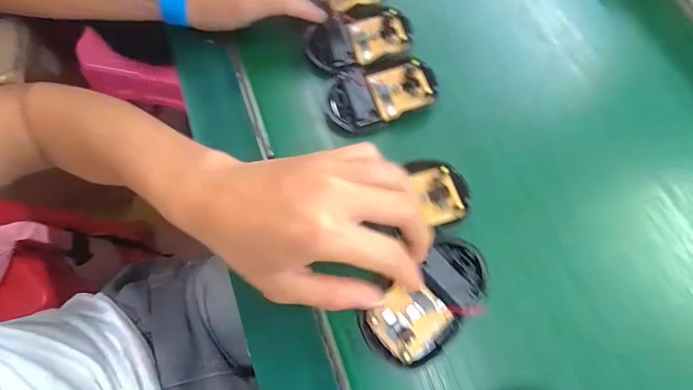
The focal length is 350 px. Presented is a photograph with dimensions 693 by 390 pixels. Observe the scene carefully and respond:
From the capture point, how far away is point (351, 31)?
315 millimetres

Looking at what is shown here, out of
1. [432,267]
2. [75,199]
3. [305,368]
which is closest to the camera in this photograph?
[432,267]

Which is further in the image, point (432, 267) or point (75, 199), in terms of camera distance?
point (75, 199)

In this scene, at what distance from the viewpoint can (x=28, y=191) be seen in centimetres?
97.6

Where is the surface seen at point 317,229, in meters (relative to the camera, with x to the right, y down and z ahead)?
(-0.014, 0.017, 0.169)

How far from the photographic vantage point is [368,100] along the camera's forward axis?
293mm

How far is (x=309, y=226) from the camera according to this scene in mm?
170

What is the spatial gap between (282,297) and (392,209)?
78mm

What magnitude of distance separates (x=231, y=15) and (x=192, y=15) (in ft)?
0.12

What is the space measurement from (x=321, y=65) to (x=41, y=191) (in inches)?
44.08

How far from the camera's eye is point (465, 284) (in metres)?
0.24

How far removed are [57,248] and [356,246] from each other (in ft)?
2.15

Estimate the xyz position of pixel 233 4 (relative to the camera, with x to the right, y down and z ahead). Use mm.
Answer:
(-92, -155, 284)

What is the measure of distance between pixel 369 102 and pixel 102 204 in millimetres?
1123

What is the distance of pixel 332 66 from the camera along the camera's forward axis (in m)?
0.31

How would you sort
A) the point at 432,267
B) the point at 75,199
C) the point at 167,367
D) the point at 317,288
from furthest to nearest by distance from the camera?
the point at 75,199
the point at 167,367
the point at 432,267
the point at 317,288

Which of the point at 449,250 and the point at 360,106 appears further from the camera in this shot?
the point at 360,106

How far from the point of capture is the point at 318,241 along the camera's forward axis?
169mm

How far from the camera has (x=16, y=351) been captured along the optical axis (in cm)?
28.9

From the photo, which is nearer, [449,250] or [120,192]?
[449,250]

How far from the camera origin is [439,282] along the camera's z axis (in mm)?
240

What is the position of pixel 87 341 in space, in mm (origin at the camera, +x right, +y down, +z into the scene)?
(-262, 148, 354)

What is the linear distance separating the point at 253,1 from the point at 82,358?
0.36 metres
